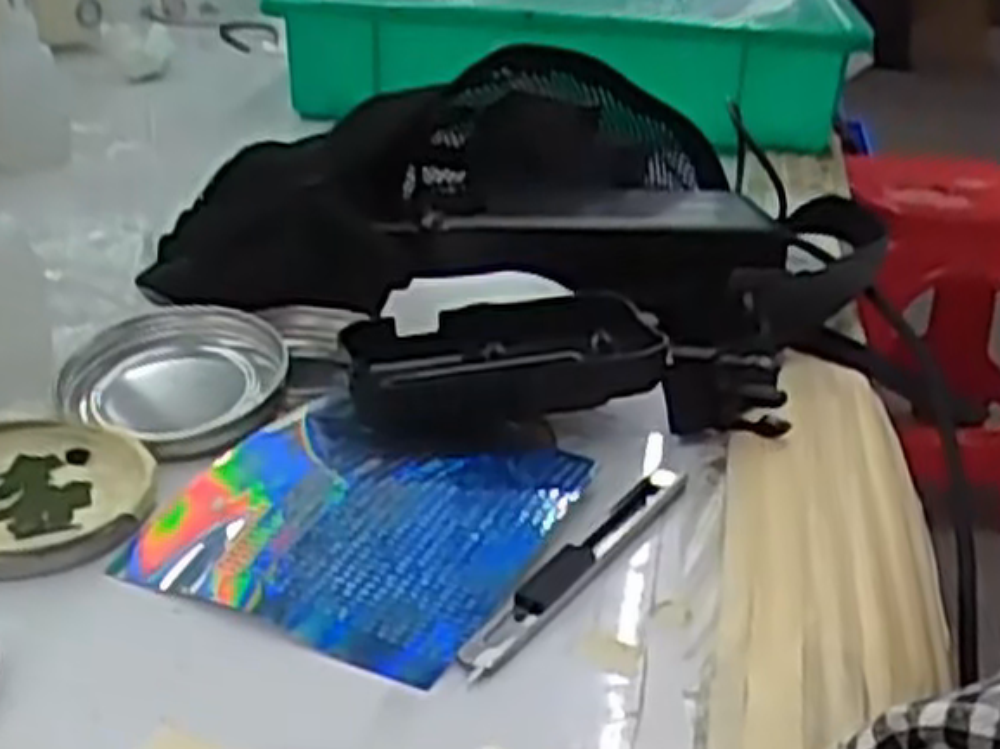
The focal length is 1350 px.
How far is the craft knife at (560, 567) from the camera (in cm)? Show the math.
Edge pixels: (466, 669), (675, 470)
Real size across the line of sight ≈ 8.6 cm
Size in pixels = √((675 − 466)² + (669 − 470)²) = 289 px
Distance = focal length × real size ÷ size in pixels = 1350 × 8.6 ÷ 289 = 40.2 cm
